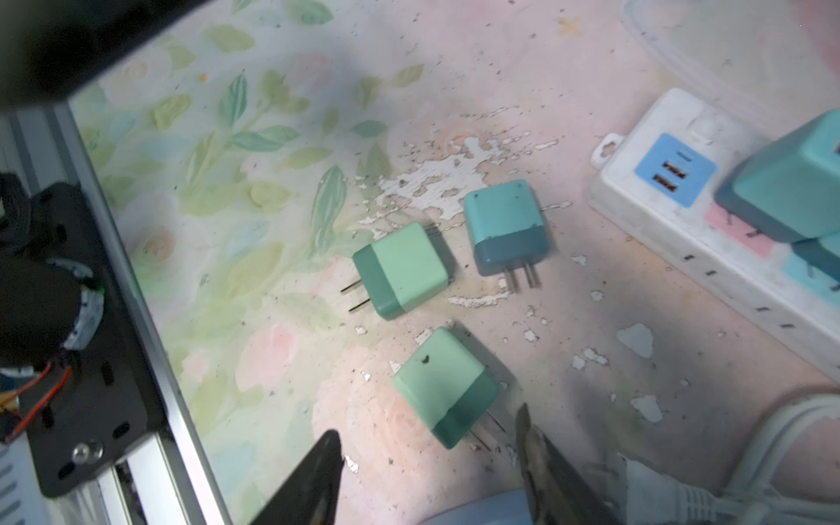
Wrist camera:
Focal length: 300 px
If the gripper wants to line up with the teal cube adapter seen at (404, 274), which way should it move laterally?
left
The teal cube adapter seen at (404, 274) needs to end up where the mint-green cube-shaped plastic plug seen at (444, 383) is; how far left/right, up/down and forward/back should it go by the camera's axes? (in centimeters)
right by 2.2, down by 5.3 and back by 1.7
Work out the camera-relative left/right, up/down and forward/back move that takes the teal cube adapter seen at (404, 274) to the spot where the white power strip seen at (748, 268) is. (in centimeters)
right by 18.0, up by 0.4 and back by 1.7
